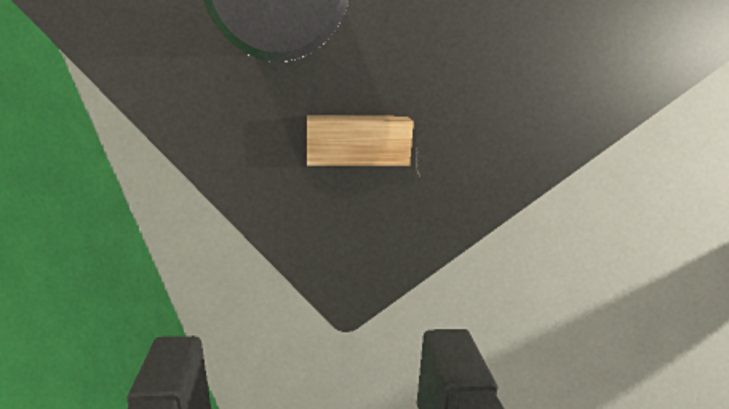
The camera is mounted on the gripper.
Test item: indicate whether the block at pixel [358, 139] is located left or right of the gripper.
right

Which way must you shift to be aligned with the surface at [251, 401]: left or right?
left

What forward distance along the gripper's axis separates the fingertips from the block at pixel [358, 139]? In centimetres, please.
26 centimetres

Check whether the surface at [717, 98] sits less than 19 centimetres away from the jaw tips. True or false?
false

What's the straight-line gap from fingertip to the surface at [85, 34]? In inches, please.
13 inches

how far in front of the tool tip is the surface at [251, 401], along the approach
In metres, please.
0.27 metres

